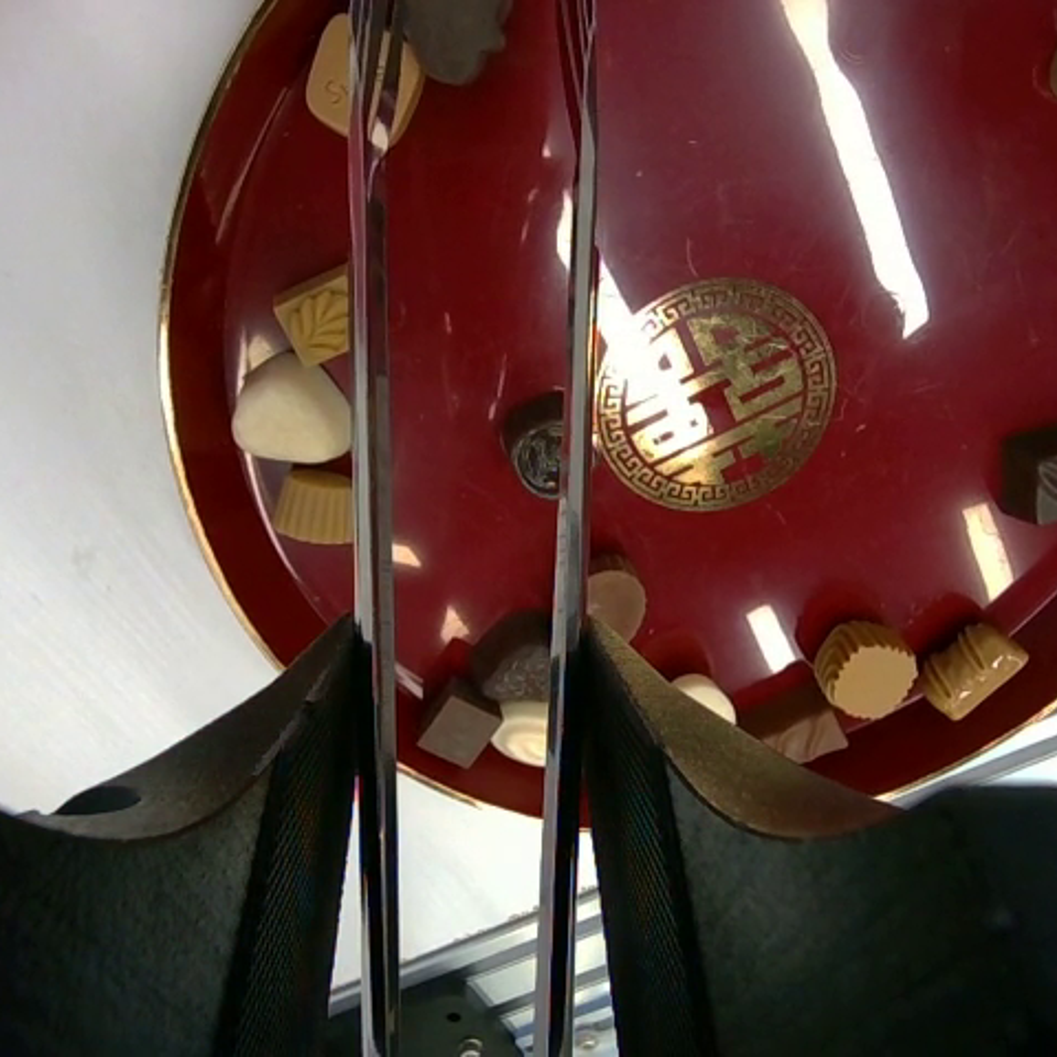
For the gold emblem at (714, 406), the width is 6.8 cm.
Along the camera's viewing axis, the white chocolate at (293, 412) is 23.4 cm out.
Looking through the camera, the gold emblem at (714, 406) is about 25.1 cm away.
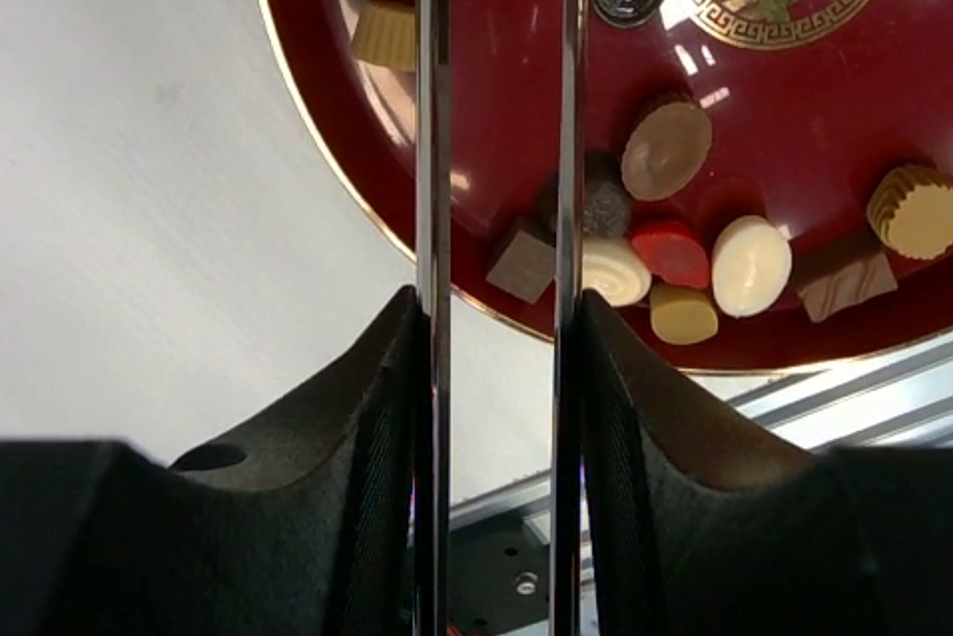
Along the camera's viewing axis, the red plate at (862, 28) is 24.3 cm out.
Looking through the camera, the white chocolate at (750, 258) is about 26.6 cm away.
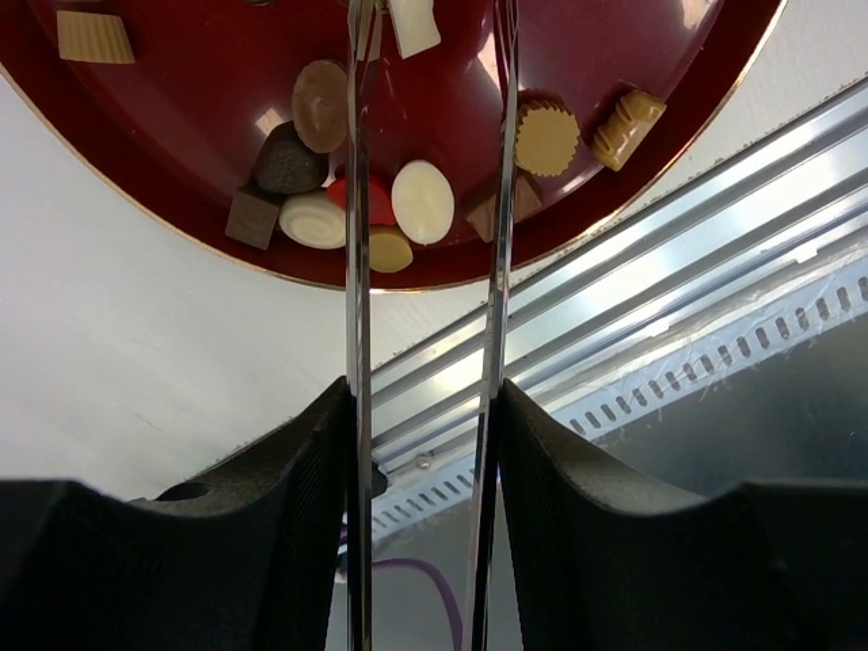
Along the camera's viewing axis, the white chocolate at (423, 200) is 23.7 cm out.
Looking through the camera, the red plate at (172, 125) is about 23.3 cm away.
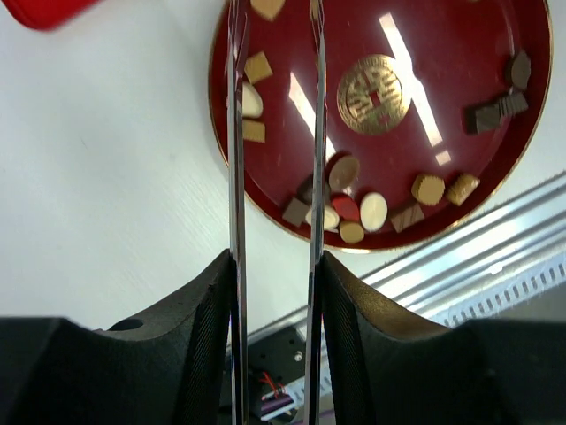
Along the camera's viewing axis, the gold emblem at (374, 104) is 32.6 cm out.
Looking through the camera, the red plate at (456, 44) is about 31.1 cm away.
